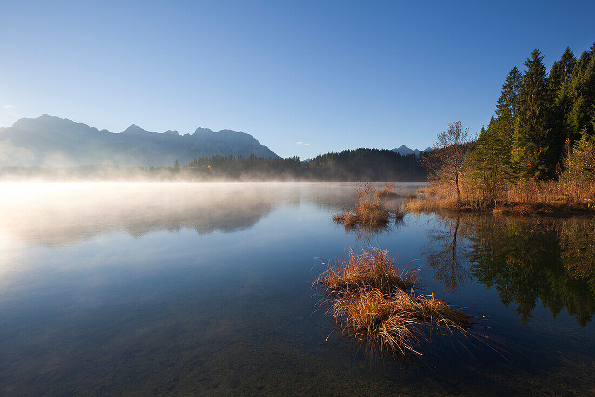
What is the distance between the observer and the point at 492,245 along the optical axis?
36.7ft

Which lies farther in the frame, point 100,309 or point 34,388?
point 100,309

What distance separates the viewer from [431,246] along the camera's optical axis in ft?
38.0

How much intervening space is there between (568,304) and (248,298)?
7.87m

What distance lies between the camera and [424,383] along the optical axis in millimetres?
3617

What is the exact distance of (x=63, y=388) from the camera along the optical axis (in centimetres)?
367

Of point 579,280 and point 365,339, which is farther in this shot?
point 579,280

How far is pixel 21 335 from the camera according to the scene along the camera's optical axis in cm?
504

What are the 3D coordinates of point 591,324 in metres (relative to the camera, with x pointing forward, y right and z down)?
(5.20, 6.11, 2.61)

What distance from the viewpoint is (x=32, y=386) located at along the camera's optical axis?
12.2 ft

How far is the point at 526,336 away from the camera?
4738 millimetres

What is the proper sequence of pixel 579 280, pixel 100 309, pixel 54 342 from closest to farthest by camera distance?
pixel 54 342
pixel 100 309
pixel 579 280

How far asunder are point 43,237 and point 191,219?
7780 mm

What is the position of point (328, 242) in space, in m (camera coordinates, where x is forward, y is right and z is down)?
(12.55, 1.53, 2.20)

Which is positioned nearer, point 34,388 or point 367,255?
point 34,388

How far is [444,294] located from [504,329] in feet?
5.64

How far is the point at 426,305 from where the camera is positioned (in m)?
5.41

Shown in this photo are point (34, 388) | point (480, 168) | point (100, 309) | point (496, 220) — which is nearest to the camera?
point (34, 388)

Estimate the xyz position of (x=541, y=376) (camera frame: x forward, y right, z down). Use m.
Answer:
(3.72, 3.63, 2.64)

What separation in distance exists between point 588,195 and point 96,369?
3018 centimetres

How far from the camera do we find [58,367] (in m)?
4.12

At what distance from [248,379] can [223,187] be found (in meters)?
67.6

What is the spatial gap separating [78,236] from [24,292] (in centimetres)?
761
